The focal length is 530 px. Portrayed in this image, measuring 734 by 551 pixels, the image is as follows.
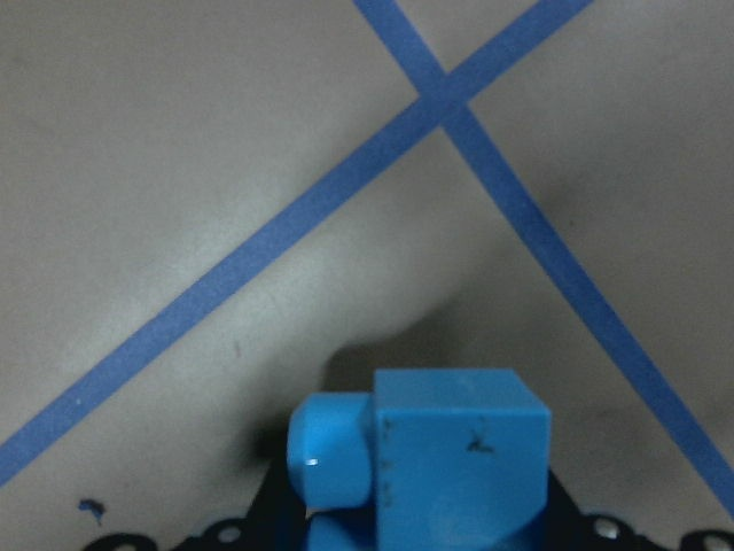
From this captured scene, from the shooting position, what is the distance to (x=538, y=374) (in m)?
0.172

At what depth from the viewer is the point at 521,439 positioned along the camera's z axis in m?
0.114

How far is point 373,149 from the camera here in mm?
160

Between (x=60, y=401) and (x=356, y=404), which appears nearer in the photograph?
(x=356, y=404)

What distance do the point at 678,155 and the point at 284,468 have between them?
14.9 centimetres

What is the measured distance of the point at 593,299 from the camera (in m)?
0.169

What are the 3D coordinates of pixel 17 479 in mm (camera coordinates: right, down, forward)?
(-111, 64, 167)

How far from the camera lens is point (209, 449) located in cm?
16.9

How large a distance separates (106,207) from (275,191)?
0.051m

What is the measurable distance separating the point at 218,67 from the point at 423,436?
0.387ft

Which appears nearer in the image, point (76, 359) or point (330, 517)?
point (330, 517)

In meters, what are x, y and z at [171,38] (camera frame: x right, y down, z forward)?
(-0.057, -0.069, 0.153)

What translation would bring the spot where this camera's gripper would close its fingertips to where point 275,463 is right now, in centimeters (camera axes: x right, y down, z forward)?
(-3.7, -0.8, -1.9)

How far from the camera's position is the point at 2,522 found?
16.8cm

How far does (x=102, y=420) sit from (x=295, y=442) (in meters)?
0.075

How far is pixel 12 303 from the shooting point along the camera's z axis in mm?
160

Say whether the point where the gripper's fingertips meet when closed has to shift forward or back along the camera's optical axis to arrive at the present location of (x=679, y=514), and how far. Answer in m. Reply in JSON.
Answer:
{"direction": "forward", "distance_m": 0.020}

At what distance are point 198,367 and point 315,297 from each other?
4.3 cm

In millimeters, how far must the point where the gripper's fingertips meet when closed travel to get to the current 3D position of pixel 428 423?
53

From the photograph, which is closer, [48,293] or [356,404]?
[356,404]

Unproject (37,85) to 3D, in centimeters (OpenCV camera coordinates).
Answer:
(-9.6, -5.6, 15.3)

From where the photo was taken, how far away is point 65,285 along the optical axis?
161 mm

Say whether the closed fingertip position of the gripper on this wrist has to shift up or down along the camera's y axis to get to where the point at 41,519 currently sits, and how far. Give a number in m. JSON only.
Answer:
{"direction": "down", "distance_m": 0.020}

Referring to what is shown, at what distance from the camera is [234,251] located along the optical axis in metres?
0.162

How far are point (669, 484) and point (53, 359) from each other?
0.667 feet
